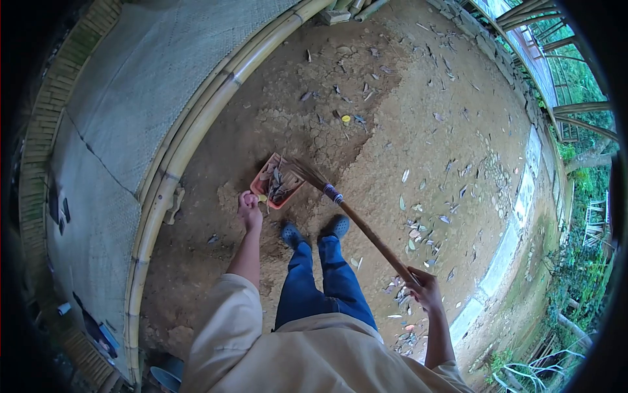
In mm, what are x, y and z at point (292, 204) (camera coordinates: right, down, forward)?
(-158, 16, 1287)

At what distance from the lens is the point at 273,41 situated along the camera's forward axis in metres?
0.64

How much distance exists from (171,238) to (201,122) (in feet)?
3.25

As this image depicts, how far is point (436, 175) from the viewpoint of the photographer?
1426 millimetres

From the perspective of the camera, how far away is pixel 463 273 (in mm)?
1579

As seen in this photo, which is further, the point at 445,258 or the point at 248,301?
the point at 445,258

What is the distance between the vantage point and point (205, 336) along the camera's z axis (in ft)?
0.69

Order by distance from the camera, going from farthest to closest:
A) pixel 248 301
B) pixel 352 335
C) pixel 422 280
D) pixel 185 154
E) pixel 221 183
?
pixel 221 183, pixel 185 154, pixel 422 280, pixel 352 335, pixel 248 301

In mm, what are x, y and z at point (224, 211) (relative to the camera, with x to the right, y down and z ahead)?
(-616, 64, 1244)

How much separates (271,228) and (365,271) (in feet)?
2.47

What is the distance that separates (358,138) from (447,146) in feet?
2.72

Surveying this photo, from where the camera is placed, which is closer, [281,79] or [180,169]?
[180,169]

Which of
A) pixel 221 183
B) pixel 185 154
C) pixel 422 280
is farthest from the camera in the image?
pixel 221 183

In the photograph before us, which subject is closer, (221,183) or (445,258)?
(221,183)

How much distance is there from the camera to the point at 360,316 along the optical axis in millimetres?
537

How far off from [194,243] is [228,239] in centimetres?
26.8

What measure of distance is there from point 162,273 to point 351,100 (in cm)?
197.1

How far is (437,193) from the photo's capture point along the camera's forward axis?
1.43 m

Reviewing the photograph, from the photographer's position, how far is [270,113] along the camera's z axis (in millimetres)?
1220

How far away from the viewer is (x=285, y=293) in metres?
0.69

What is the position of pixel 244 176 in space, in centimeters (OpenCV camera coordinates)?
(-47.7, -16.3, 124.9)

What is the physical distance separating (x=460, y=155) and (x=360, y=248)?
124.7cm

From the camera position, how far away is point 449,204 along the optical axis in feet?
4.74
